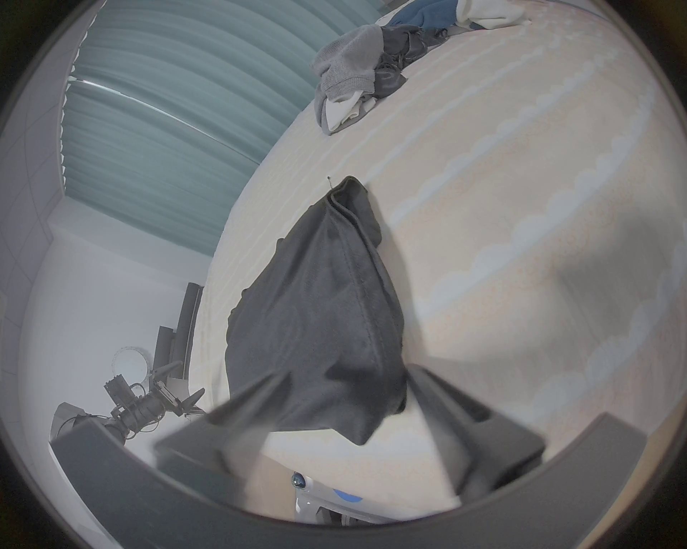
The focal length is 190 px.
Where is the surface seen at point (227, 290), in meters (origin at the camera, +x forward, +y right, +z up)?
(0.494, -0.341, -0.047)

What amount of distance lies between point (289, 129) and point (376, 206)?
3.601 ft

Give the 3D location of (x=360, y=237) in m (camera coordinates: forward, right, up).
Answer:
(0.141, 0.014, 0.029)

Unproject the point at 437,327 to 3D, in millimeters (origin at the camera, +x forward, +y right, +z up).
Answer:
(98, 55, -30)

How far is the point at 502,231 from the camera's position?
85 millimetres

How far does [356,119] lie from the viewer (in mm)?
263

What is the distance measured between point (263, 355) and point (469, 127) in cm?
31.6

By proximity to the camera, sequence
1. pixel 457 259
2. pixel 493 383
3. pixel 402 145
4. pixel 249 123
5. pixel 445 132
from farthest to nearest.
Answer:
pixel 249 123 > pixel 402 145 > pixel 445 132 > pixel 457 259 > pixel 493 383

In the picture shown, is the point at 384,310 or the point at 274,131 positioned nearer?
the point at 384,310

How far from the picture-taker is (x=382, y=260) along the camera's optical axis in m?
0.142

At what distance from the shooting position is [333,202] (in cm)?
16.1

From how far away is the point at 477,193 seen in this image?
0.333 ft

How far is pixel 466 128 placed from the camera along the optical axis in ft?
0.383

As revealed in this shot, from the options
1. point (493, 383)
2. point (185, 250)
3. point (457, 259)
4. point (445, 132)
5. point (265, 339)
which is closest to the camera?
point (493, 383)

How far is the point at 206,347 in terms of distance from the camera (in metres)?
0.527

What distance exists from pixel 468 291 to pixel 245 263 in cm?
45.8

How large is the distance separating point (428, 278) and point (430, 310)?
0.020 m

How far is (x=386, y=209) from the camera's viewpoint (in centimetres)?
15.6

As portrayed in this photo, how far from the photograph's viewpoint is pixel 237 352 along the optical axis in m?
0.252

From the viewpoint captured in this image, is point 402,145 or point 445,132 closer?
point 445,132

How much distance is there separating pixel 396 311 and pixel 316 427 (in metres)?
0.113

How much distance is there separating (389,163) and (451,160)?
69mm

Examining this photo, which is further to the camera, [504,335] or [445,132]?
[445,132]
